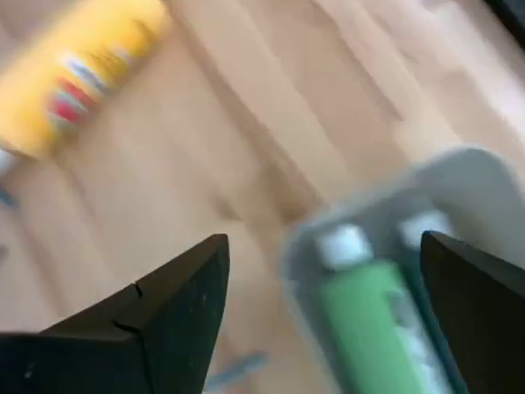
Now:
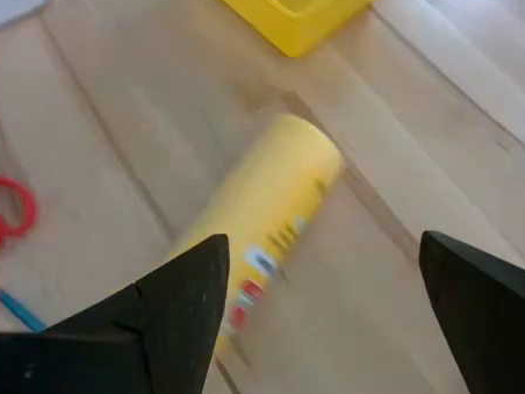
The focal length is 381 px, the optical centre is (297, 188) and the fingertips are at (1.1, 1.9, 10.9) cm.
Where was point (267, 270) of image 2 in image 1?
[90, 79]
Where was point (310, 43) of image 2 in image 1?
out of view
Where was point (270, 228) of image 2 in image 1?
[92, 48]
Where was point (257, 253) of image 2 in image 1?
[72, 61]
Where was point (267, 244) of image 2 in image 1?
[88, 58]
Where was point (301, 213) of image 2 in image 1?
[125, 46]
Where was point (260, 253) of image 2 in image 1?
[77, 62]
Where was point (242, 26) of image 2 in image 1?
out of view
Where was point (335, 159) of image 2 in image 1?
[160, 7]
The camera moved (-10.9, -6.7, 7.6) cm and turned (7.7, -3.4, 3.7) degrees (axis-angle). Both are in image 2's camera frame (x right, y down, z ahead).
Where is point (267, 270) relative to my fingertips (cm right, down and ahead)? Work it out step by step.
In image 1: (90, 79)
Lens distortion: small
Without the rotation = (90, 79) rotated by (-7.7, 3.4, -3.7) degrees = (119, 147)
Disparity in x = 119 - 267 = -148 px
Pixels from centre = 119 - 297 = -178 px
Depth = (focal length · move right - pixels from centre · move ahead) / disparity = (381 · (-10.9) - (-178) · 7.6) / (-148) = (-4152.9 - (-1352.8)) / (-148) = -2800.1 / (-148) = 18.9 cm
Right of the camera = (x - centre x) · depth / focal length = (267 - 297) · 18.9 / 381 = -1.5 cm
Down from the camera = (y - centre y) · depth / focal length = (270 - 188) · 18.9 / 381 = 4.1 cm
Offset = (right, down, depth) - fingertips = (-1.5, 4.1, 18.9) - (1.1, 1.9, 10.9) = (-2.6, 2.2, 8.0) cm
Between the fingers? no
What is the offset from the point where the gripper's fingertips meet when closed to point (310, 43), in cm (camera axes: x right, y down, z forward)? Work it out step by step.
In image 1: out of view, so can't triangulate
Depth ≈ 26.5 cm
Right of the camera = (x - centre x) · depth / focal length = (310 - 297) · 26.5 / 381 = 0.9 cm
Down from the camera = (y - centre y) · depth / focal length = (43 - 188) · 26.5 / 381 = -10.1 cm
Offset = (right, down, depth) - fingertips = (0.9, -10.1, 26.5) - (1.1, 1.9, 10.9) = (-0.2, -12.0, 15.6) cm
Between the fingers? no
